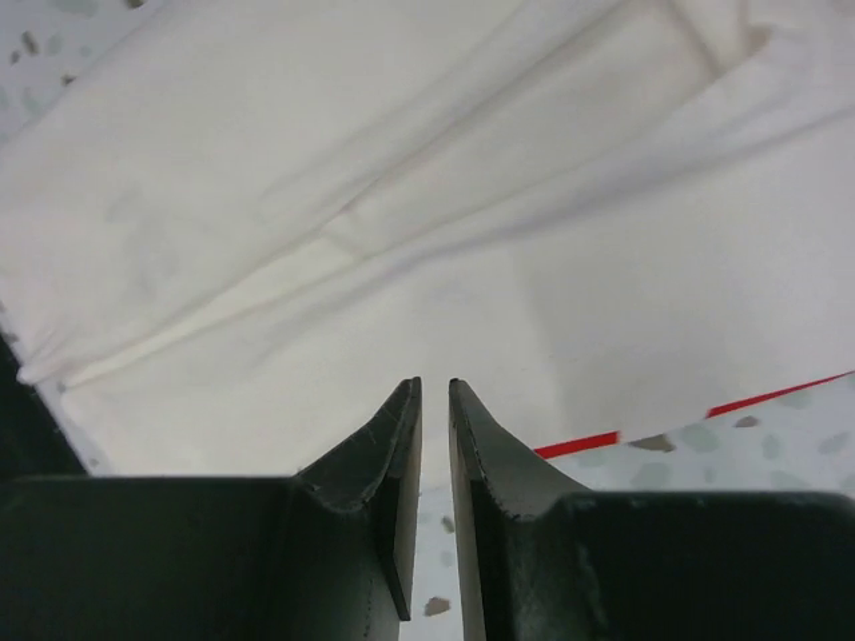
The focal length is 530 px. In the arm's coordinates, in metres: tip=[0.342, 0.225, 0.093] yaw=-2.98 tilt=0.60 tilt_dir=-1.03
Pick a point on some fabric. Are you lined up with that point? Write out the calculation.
Fabric: pixel (580, 214)
Spot straight below the gripper: (484, 309)
Error right in the picture ≈ 0.037 m
Error up in the picture ≈ 0.042 m
Picture right, in the arm's axes = (cos(yaw), sin(yaw)) = (cos(-2.98), sin(-2.98)) = (-0.987, -0.161)
Picture up, in the arm's axes = (-sin(yaw), cos(yaw)) = (0.161, -0.987)
Move = error right × picture right + error up × picture up = 0.037 × (-0.987, -0.161) + 0.042 × (0.161, -0.987) = (-0.030, -0.047) m
Target = tip + move = (0.342, 0.225) + (-0.030, -0.047) = (0.312, 0.178) m
Distance to move = √((-0.030)² + (-0.047)²) = 0.056 m
Lined up (within 0.02 m)? 0.056 ≥ 0.02, so no
